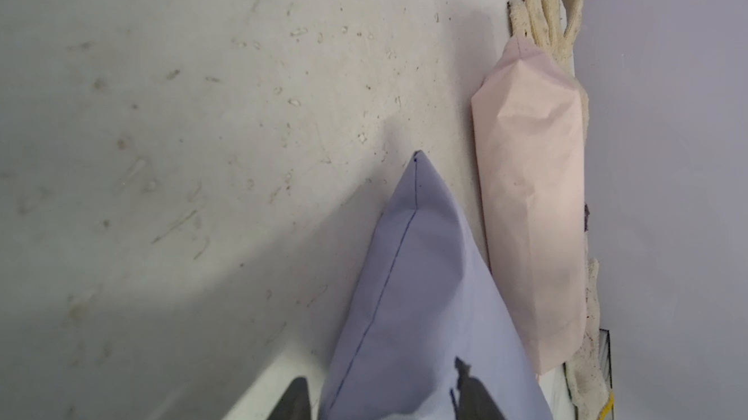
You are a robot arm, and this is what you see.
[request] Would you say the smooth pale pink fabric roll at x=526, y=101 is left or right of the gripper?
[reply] Should be right.
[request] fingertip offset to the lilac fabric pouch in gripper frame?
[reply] You'd move 0.001 metres right, 0.004 metres down and 0.000 metres forward.
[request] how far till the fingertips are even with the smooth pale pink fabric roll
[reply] Something like 0.097 metres.
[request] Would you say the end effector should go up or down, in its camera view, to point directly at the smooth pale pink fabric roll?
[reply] In the picture, up.
